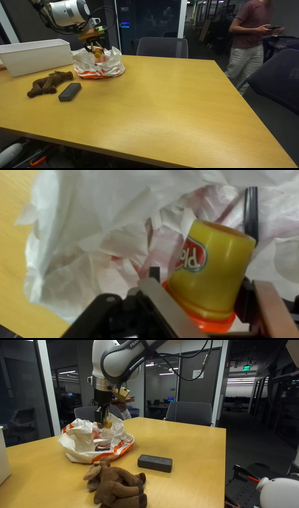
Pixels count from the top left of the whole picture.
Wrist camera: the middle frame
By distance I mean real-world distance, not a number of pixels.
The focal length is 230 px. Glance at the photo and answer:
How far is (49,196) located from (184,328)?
0.348 feet

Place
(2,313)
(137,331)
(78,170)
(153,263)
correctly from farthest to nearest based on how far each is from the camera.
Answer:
(2,313) > (153,263) > (78,170) > (137,331)

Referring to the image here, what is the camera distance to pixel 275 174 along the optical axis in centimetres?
18.5

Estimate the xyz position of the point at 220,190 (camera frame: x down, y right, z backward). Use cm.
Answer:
(-6.4, 7.2, -23.5)

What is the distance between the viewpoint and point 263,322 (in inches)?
3.98

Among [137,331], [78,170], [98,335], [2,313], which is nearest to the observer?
[98,335]

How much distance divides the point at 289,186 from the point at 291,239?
2.32 inches

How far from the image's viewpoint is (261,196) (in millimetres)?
231

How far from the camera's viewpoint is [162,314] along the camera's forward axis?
3.77 inches

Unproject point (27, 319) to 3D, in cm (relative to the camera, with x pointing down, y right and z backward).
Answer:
(11.9, -22.3, -43.1)

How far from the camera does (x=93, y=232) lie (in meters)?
0.161

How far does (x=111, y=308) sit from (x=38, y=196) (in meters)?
0.083

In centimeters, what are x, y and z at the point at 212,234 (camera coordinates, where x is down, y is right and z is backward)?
(-1.1, 3.5, -12.8)

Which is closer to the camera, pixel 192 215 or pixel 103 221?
pixel 103 221

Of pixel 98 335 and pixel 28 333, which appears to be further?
pixel 28 333

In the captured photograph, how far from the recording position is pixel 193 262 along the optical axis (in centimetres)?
13.6

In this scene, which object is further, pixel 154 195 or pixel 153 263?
pixel 153 263

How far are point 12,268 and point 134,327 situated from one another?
33.3 centimetres

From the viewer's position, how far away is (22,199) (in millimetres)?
307

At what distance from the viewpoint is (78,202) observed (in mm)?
145

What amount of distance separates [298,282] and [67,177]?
0.226 metres

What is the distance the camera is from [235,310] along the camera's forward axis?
153 millimetres

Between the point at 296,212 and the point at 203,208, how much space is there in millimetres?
92
